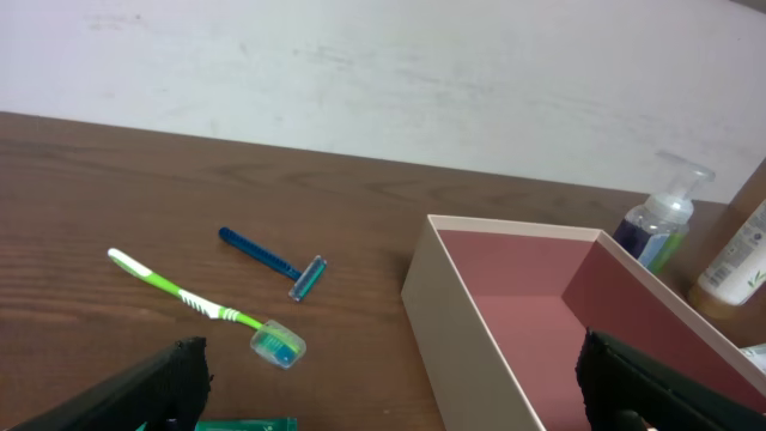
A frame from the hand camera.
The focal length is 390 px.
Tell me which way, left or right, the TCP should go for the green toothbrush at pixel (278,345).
left
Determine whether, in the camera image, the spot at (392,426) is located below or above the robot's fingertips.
below
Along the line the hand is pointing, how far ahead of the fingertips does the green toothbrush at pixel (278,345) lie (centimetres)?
14.5 centimetres
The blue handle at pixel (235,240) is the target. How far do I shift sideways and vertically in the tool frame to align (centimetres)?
left by 14.7 centimetres, down by 11.5 centimetres
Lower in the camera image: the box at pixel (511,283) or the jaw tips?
the jaw tips
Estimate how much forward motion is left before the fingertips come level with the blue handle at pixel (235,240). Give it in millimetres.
259 millimetres
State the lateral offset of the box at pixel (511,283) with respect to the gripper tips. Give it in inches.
right by 5.2 inches
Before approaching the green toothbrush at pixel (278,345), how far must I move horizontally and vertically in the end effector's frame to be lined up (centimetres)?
left by 8.0 centimetres, down by 14.0 centimetres
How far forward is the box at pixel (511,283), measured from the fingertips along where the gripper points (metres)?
0.265 metres
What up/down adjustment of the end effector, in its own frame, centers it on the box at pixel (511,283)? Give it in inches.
down by 6.7 inches
